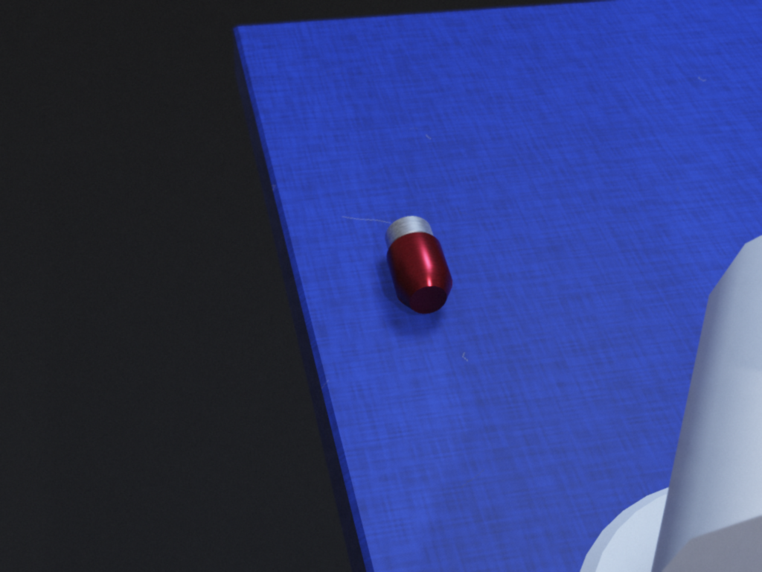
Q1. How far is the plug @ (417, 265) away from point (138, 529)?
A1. 100 cm

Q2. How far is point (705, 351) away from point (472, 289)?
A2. 18 cm

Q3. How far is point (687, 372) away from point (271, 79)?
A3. 24 cm

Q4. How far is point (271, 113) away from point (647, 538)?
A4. 28 cm

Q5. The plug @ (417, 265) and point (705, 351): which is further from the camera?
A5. the plug @ (417, 265)

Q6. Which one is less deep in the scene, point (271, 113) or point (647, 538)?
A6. point (647, 538)

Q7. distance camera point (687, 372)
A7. 42 cm

